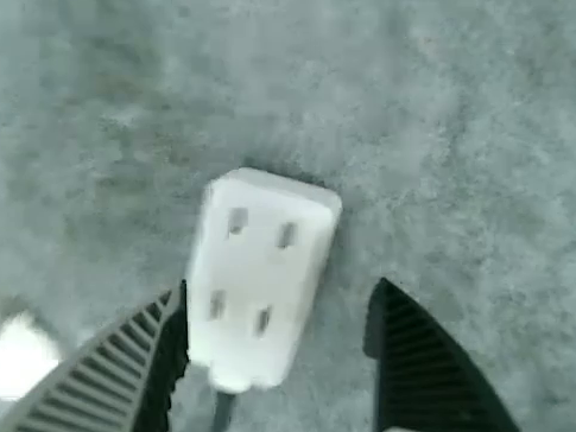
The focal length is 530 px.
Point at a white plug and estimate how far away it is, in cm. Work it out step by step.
Pixel: (267, 224)
Endpoints: (190, 267), (311, 300)
Apparent span = √((311 - 190)² + (300 - 267)²) = 125 px
Actual span ≈ 3.2 cm
Depth = focal length · actual span / apparent span = 530 · 3.2 / 125 = 13.6 cm
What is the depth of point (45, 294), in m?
0.164
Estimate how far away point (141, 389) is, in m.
0.090
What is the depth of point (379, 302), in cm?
11.6
